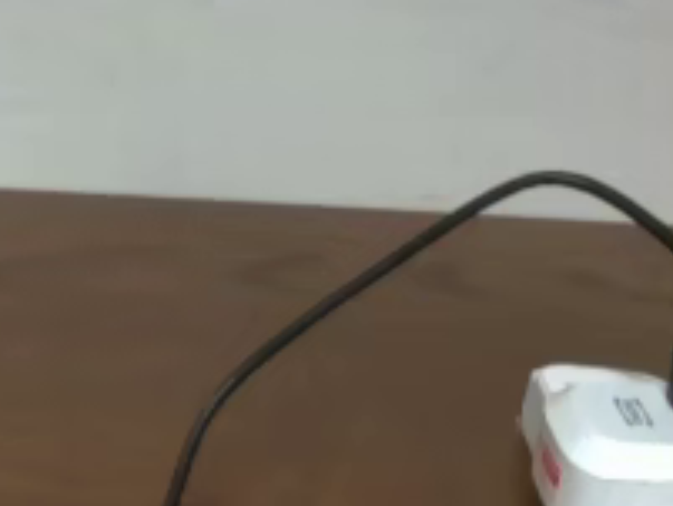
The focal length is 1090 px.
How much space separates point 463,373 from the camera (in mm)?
475

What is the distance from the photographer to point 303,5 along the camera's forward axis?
1.926 ft

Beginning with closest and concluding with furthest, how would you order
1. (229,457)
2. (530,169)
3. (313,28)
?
1. (229,457)
2. (313,28)
3. (530,169)

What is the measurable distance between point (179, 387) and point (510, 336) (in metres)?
0.16

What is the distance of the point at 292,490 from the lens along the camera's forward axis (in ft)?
1.28

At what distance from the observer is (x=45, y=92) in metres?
0.59

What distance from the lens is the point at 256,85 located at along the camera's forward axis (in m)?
0.60

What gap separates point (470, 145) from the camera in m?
0.63

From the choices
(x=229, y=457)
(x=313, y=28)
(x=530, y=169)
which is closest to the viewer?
(x=229, y=457)

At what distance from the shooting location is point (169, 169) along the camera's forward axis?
618 mm

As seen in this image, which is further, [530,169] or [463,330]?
[530,169]

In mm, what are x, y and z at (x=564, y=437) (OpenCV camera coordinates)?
(70, 59, 348)

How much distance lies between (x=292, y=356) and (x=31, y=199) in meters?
0.21

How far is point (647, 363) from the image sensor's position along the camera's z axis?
496mm

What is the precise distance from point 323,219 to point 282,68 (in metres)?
0.08

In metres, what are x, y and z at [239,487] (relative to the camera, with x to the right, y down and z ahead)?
(-0.036, 0.085, 0.388)

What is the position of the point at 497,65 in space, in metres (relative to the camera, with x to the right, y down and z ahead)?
(0.084, -0.099, 0.611)

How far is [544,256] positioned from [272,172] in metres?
0.16

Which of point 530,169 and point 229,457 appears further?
point 530,169

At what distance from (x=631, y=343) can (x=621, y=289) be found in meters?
0.05

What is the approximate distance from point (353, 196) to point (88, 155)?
0.499ft

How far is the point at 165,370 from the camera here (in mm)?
454
